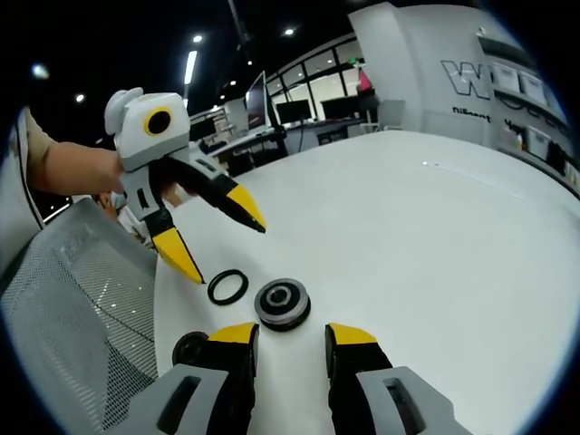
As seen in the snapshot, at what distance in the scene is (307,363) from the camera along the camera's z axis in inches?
4.25

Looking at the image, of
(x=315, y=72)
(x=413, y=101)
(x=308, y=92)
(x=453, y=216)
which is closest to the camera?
(x=453, y=216)

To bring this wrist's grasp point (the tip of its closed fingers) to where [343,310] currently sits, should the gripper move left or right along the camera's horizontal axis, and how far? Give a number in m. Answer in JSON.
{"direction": "right", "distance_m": 0.037}

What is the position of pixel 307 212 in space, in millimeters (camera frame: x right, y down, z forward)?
(23, -27, 283)

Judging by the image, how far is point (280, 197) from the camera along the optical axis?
1.170ft

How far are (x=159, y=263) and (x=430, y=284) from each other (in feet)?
1.198

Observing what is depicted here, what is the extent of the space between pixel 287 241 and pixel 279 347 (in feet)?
0.434

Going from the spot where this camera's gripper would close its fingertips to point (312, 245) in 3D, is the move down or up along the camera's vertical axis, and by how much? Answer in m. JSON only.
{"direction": "up", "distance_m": 0.045}

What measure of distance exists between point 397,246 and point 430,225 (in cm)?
6.4

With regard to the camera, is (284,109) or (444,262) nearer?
(444,262)

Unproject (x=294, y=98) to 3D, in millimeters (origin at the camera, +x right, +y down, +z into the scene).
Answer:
(64, -2947, 3541)

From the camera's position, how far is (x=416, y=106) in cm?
136.6

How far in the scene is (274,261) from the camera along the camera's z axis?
0.208 metres

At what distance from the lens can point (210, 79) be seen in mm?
2715

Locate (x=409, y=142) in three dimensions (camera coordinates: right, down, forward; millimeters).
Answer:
(441, -331, 570)

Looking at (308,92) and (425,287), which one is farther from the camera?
(308,92)

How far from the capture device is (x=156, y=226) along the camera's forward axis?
0.124 meters

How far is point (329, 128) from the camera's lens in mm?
1851

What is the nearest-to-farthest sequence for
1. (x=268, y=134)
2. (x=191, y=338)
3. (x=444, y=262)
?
1. (x=191, y=338)
2. (x=444, y=262)
3. (x=268, y=134)

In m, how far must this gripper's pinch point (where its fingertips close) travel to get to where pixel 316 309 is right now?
0.026

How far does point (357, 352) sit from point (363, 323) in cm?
6.2

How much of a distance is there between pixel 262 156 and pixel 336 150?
2.247m

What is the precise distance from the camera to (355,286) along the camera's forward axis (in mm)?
154

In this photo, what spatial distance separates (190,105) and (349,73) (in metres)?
3.473

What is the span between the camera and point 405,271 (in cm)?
15.1

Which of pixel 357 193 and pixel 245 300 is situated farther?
pixel 357 193

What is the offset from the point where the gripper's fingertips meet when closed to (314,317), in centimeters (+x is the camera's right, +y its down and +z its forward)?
(1.3, 0.7, 1.4)
